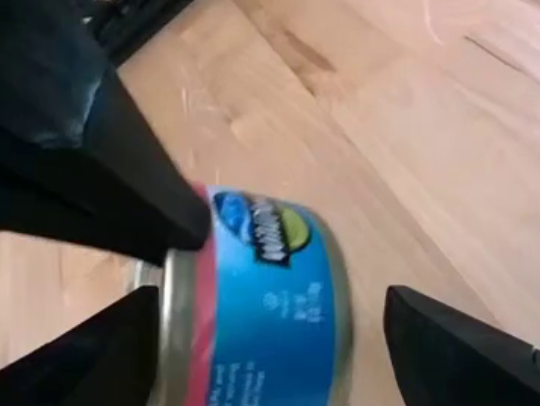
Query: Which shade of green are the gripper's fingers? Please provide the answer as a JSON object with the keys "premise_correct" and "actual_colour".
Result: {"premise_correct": false, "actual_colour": "black"}
Query: Measure how much further back the surface at <372, 138> is relative to the surface at <407, 221>. In centimetres, please. Number only.
Result: 3.1
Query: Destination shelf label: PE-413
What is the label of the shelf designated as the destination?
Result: The destination shelf is labelled PE-413.
Query: Does the camera see the blue-labelled tin seen at <265, 320> at a greater distance than the surface at <391, 2>?
Result: no
Query: How far away from the viewer does the surface at <537, 88> sit? In centimetres, please. Number only.
Result: 19.4
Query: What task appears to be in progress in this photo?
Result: The gripper appears to be picking up or setting down a tin with a blue label.
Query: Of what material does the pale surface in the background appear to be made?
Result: The pale surface appears to be made of wood.
